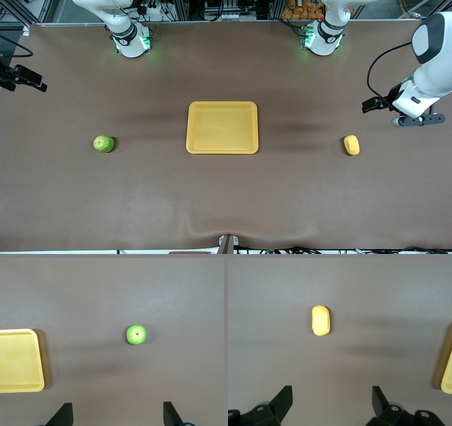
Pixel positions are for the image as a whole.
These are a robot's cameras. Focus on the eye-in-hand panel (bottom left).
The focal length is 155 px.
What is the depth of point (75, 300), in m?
0.596
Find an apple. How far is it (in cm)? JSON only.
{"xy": [136, 334], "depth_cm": 54.8}
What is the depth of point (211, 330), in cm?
60.0
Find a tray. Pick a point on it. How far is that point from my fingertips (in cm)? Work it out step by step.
Where the fingertips would meet: pixel (117, 405), depth: about 16.4 cm
Tray: pixel (19, 360), depth: about 64.7 cm
Forward = object depth - fingertip depth = 64.7 - 16.4 = 48.3 cm
Right of the fingertips: about -44.8 cm
Down from the fingertips: about -1.1 cm
Distance = sqrt(forward^2 + right^2 + down^2) = sqrt(48.3^2 + (-44.8)^2 + (-1.1)^2) = 65.9 cm
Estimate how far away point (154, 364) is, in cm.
63.4
